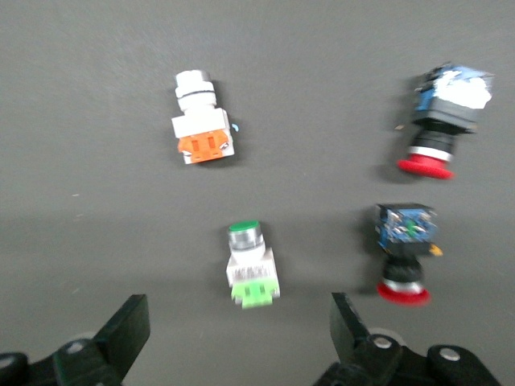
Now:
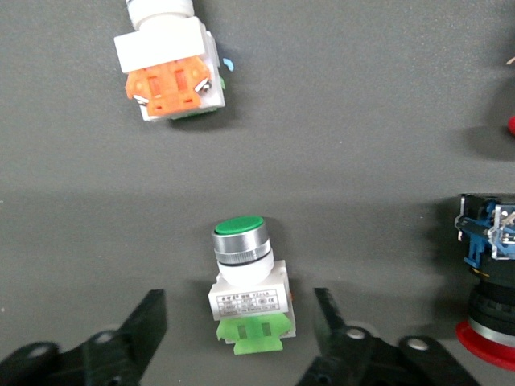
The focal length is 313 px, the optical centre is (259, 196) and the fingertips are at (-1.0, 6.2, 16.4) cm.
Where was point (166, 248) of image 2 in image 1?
[193, 243]
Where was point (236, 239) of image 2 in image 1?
[243, 233]
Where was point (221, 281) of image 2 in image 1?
[233, 261]
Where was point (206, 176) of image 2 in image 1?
[221, 196]
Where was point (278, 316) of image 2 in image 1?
[269, 281]
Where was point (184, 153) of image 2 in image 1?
[207, 182]
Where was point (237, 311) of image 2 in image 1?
[244, 278]
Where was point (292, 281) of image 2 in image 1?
[276, 260]
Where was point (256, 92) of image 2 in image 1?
[252, 144]
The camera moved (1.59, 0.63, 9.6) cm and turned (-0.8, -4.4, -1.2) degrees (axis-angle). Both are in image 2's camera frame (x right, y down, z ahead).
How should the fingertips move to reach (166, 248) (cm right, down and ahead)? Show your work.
Match in image 1: (193, 243)
Lens distortion: small
Corrected for the turn = (193, 243) rotated by (0.8, 4.4, 1.2) degrees = (217, 237)
Shift in x = 217 - 166 = 51 px
Pixels from centre = 217 - 259 = -42 px
Depth = (focal length * move right - pixels from centre * move ahead) / shift = (313 * 1.59 - (-42) * 9.6) / 51 = (497.67 - (-403.2)) / 51 = 900.87 / 51 = 17.7 cm
Right of the camera = (x - centre x) * depth / focal length = (166 - 259) * 17.7 / 313 = -5.3 cm
Down from the camera = (y - centre y) * depth / focal length = (248 - 196) * 17.7 / 313 = 2.9 cm
From the fingertips = (right, down, depth) - fingertips = (-5.3, 2.9, 17.7) - (-1.0, 6.2, 16.4) = (-4.3, -3.3, 1.3) cm
Would the fingertips close on that exact spot? no
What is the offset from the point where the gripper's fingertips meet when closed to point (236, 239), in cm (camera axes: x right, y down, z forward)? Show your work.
Match in image 1: (243, 233)
Lens distortion: small
Corrected for the turn = (243, 233) rotated by (0.8, 4.4, 1.2) degrees = (266, 228)
Shift in x = 266 - 236 = 30 px
Pixels from centre = 266 - 259 = 7 px
Depth = (focal length * move right - pixels from centre * move ahead) / shift = (313 * 1.59 - 7 * 9.6) / 30 = (497.67 - 67.2) / 30 = 430.47 / 30 = 14.3 cm
Right of the camera = (x - centre x) * depth / focal length = (236 - 259) * 14.3 / 313 = -1.1 cm
Down from the camera = (y - centre y) * depth / focal length = (239 - 196) * 14.3 / 313 = 2.0 cm
From the fingertips = (right, down, depth) - fingertips = (-1.1, 2.0, 14.3) - (-1.0, 6.2, 16.4) = (-0.1, -4.2, -2.1) cm
Would the fingertips close on that exact spot? no
